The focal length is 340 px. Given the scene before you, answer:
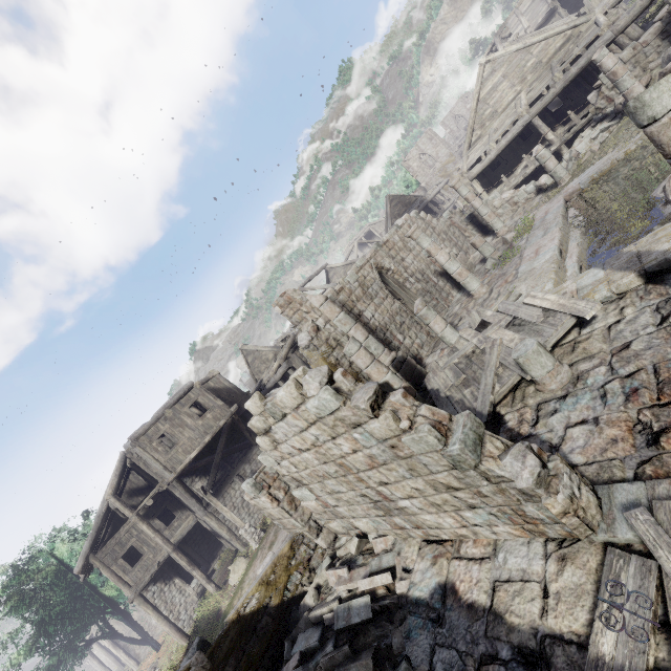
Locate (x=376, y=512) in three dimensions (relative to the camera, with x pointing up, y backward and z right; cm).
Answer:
(-356, -676, 83)

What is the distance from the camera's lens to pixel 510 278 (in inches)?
492

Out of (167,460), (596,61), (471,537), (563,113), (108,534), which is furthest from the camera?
(108,534)

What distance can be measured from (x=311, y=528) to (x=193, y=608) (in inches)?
762

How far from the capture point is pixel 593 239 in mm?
10242

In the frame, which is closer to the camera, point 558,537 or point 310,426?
point 558,537

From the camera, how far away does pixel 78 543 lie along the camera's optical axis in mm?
27438

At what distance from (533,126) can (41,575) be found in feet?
148

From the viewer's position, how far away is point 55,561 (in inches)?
1005

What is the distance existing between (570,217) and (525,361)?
364 inches

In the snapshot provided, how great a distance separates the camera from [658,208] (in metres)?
8.58

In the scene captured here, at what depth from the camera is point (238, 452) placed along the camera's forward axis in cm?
2181

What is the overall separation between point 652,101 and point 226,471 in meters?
23.0

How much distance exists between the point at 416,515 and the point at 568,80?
22395 mm

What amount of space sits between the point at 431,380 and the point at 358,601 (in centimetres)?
656

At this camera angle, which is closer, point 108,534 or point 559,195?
point 559,195

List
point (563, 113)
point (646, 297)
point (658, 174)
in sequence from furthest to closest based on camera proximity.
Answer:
point (563, 113), point (658, 174), point (646, 297)

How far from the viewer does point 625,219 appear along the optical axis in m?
9.61

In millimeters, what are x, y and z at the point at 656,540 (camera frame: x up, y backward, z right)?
(-2095, -3430, 3285)

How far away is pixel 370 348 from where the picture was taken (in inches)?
477

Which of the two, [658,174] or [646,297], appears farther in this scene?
[658,174]

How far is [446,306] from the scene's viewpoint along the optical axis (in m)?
16.5

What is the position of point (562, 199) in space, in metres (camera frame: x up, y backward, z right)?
(5.51, -13.62, 9.21)
